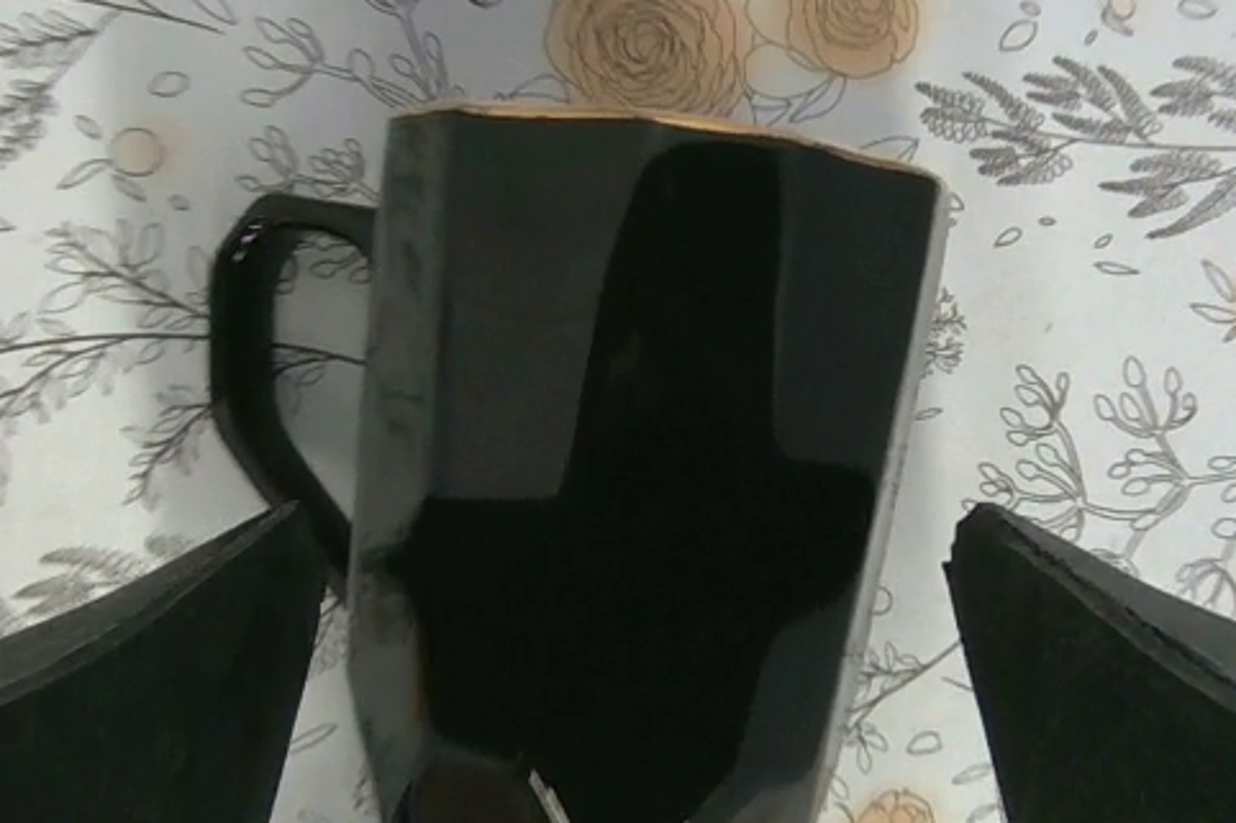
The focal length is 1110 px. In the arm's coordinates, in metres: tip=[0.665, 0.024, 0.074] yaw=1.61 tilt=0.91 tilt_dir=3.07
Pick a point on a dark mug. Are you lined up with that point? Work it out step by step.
Dark mug: pixel (542, 729)
Spot straight below the gripper: (632, 525)
Gap right in the image ≈ -0.013 m
Gap up in the image ≈ -0.022 m
Image right, in the arm's axes = (cos(yaw), sin(yaw)) = (cos(1.61), sin(1.61)) = (-0.039, 0.999)
Image up, in the arm's axes = (-sin(yaw), cos(yaw)) = (-0.999, -0.039)
Move = gap right × image right + gap up × image up = -0.013 × (-0.039, 0.999) + (-0.022) × (-0.999, -0.039) = (0.022, -0.012) m
New position = tip + move = (0.665, 0.024) + (0.022, -0.012) = (0.687, 0.012) m
Distance to move = √(0.022² + (-0.012)²) = 0.025 m
Lined up (within 0.02 m)? 0.025 ≥ 0.02, so no
